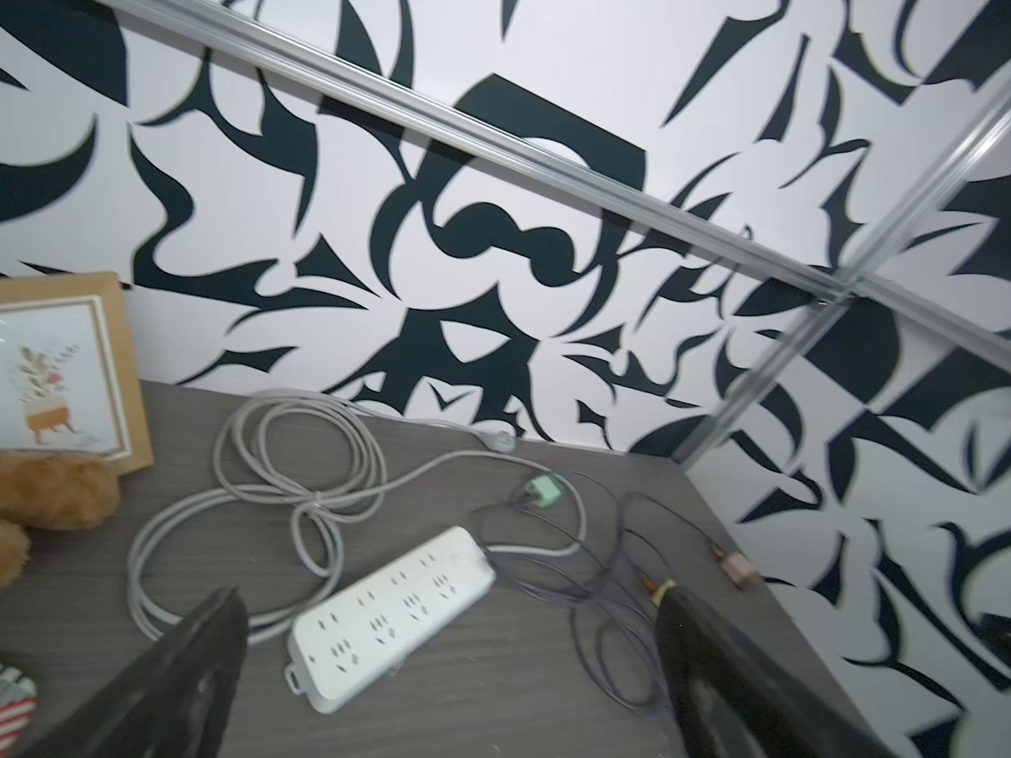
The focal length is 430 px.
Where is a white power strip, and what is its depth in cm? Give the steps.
Location: (356, 635)
Opposite edges: (288, 684), (478, 546)
Size in pixels = √((478 − 288)² + (684 − 546)²) = 235 px
Physical size ≈ 23.1 cm
Distance = focal length × physical size ÷ size in pixels = 430 × 23.1 ÷ 235 = 42.3 cm
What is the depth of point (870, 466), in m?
0.697
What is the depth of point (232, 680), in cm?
9.4
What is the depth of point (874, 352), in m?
0.714
